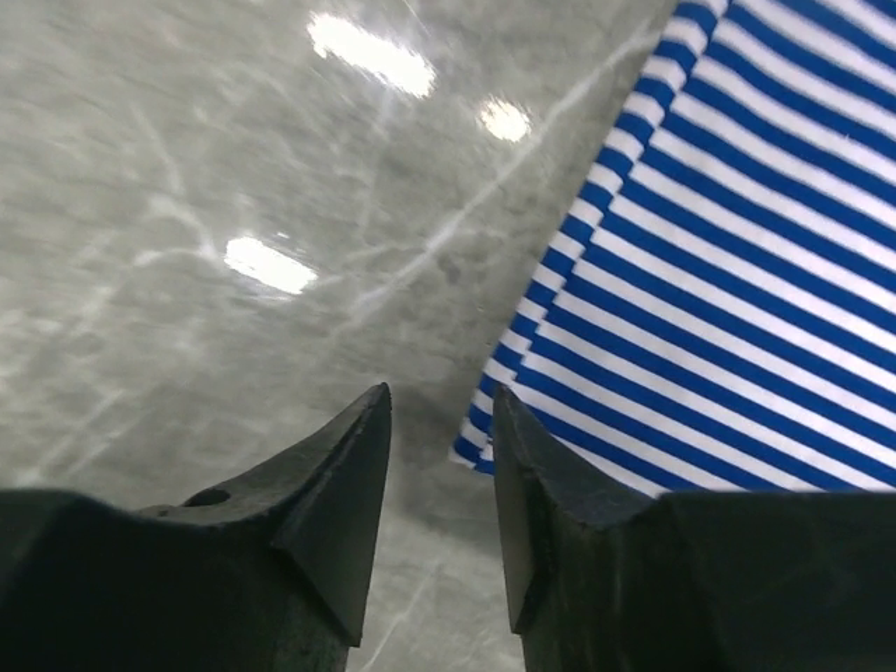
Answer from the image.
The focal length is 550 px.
[request] Could you estimate how far the striped fabric at <697, 339> is from the fingertips of the gripper? Tell me briefly.
[reply] 7.5 centimetres away.
